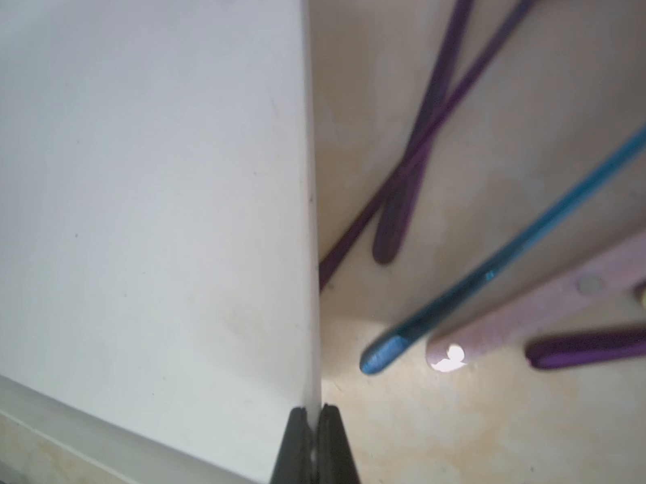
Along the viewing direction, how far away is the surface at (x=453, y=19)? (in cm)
8.9

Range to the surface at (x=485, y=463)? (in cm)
11.6

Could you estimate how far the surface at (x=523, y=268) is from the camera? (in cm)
9.6

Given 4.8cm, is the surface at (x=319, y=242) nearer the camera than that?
No

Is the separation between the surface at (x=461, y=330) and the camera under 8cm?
No

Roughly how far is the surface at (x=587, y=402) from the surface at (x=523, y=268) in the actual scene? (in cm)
5.2

